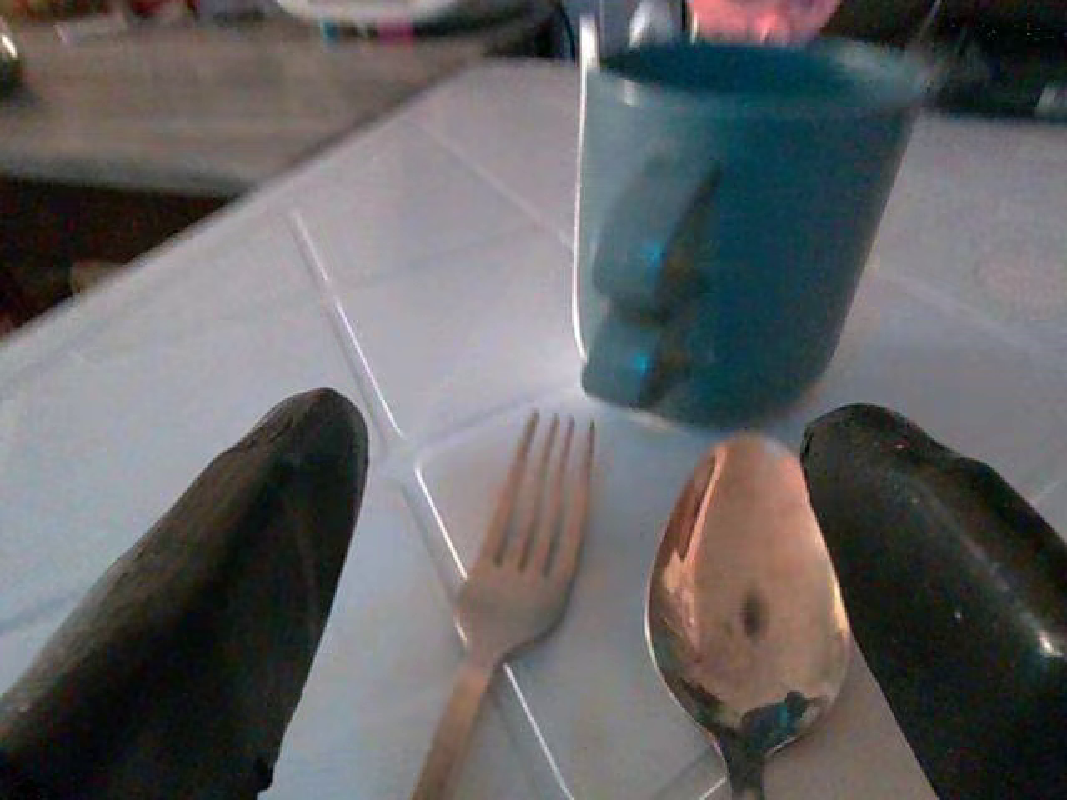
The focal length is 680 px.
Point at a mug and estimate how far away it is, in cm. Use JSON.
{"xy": [739, 165], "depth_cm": 13.3}
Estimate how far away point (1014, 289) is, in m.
0.247
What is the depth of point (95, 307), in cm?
24.9
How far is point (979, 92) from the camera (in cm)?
42.9
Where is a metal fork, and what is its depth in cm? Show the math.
Pixel: (517, 590)
Edges: (459, 595), (549, 630)
Size in pixels = √((549 − 459)² + (630 − 595)²) = 97 px
Real size ≈ 2.1 cm
Distance = focal length × real size / size in pixels = 680 × 2.1 / 97 = 14.7 cm
